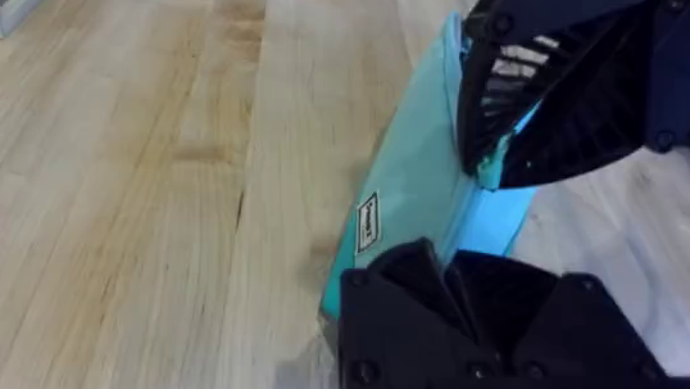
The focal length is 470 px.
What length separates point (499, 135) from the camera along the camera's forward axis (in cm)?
19.7

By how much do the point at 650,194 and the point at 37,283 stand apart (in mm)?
445

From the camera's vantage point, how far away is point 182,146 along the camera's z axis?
0.309 m

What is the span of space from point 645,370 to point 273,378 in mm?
167

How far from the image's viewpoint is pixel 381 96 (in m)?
0.397

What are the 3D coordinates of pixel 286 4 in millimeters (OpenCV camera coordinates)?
(-57, -183, 458)

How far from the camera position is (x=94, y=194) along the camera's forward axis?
270mm

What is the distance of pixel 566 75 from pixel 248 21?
0.316m

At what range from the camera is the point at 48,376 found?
203 mm

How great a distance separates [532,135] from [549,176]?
19 millimetres

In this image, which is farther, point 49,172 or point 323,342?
point 49,172

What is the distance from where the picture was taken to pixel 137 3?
403mm

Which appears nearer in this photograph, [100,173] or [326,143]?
[100,173]

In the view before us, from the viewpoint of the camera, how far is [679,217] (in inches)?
15.17

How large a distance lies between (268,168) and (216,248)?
7.2 centimetres

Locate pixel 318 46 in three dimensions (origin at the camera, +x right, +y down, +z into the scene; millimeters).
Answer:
(-24, -132, 424)

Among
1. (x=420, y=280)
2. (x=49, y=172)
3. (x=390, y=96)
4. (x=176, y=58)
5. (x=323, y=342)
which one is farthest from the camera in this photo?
(x=390, y=96)

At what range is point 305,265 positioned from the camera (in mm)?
272

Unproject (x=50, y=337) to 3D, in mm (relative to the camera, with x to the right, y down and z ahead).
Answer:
(-139, 67, 214)

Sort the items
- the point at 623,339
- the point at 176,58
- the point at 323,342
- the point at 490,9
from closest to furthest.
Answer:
the point at 623,339
the point at 490,9
the point at 323,342
the point at 176,58

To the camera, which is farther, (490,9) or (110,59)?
(110,59)

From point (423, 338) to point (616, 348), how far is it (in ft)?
0.145

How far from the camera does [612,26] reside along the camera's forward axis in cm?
17.3
